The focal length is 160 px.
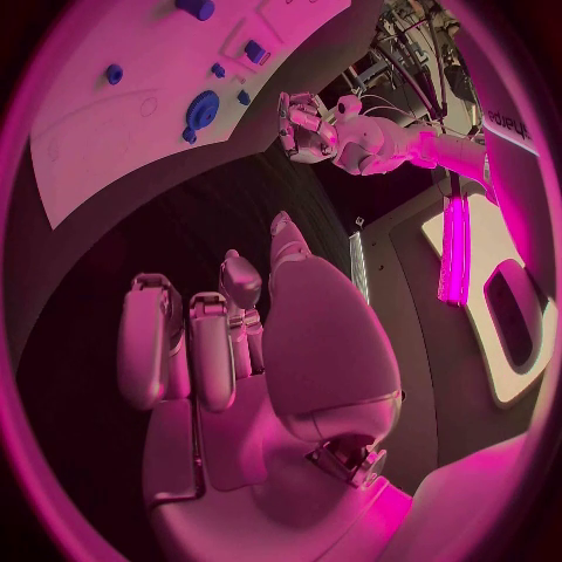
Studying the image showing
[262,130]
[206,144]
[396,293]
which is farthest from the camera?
[396,293]

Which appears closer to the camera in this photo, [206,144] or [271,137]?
[206,144]

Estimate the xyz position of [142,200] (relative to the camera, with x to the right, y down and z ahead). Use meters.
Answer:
(-0.277, -0.130, 0.240)

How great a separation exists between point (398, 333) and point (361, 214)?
5.703ft

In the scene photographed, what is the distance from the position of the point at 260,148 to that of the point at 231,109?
1.381 feet

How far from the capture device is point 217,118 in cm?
23.9

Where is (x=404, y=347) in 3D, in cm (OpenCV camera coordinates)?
(109.6, 46.6, 104.9)

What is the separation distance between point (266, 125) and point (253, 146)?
4.29 inches

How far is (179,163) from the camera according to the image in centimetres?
26.5

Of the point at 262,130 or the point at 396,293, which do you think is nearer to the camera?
the point at 262,130

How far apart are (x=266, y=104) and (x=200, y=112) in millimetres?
246

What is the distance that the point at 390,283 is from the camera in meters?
1.477

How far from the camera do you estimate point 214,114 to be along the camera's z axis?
19.6 centimetres

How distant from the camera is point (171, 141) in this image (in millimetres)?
190

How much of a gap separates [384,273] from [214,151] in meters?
1.915

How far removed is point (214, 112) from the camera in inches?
7.66

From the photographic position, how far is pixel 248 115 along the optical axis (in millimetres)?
319

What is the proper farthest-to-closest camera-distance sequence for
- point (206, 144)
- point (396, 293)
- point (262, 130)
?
point (396, 293) > point (262, 130) > point (206, 144)

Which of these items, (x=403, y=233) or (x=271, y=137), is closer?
(x=271, y=137)

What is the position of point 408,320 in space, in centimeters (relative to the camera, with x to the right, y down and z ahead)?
(121.0, 30.1, 114.4)

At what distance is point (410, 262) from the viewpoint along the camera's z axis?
1419 mm

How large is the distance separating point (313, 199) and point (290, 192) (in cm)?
52.9

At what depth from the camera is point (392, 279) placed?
1.485 meters
